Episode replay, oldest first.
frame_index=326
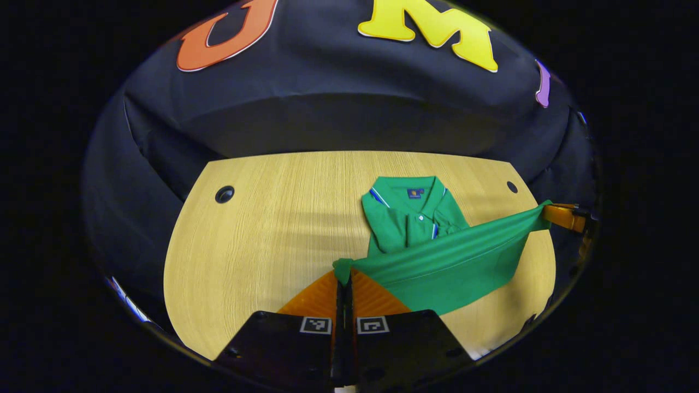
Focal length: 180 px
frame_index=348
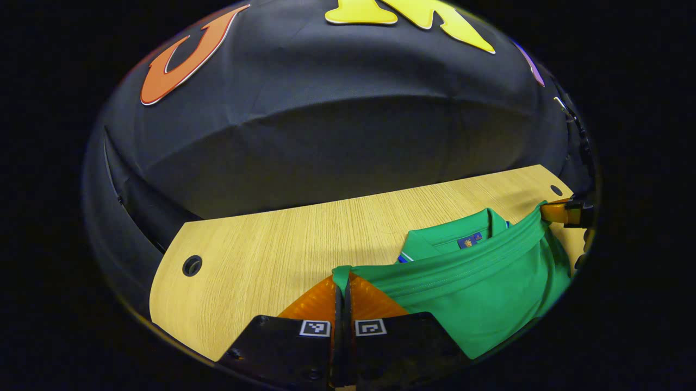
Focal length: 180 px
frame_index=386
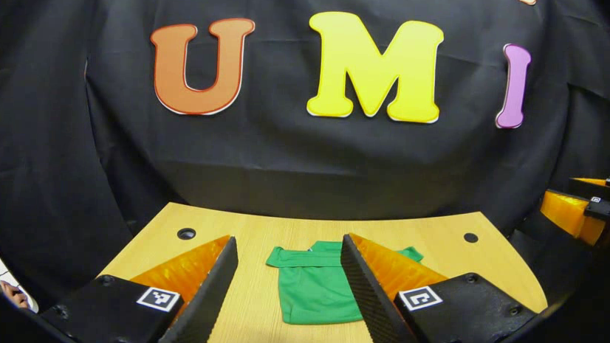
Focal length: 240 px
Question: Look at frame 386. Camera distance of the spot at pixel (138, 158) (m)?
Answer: 0.54 meters.

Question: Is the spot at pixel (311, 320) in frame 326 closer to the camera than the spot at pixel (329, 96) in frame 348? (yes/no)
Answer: Yes.

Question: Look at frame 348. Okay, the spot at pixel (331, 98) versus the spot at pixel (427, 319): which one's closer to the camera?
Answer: The spot at pixel (427, 319).

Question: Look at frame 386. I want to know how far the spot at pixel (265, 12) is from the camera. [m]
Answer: 0.39 meters.

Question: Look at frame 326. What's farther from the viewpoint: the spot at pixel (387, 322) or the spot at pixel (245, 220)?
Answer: The spot at pixel (245, 220).

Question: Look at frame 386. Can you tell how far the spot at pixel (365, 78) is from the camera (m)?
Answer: 0.44 meters.

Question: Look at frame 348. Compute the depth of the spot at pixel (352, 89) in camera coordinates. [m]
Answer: 0.18 meters.

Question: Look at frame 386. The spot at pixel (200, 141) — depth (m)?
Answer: 0.53 meters.

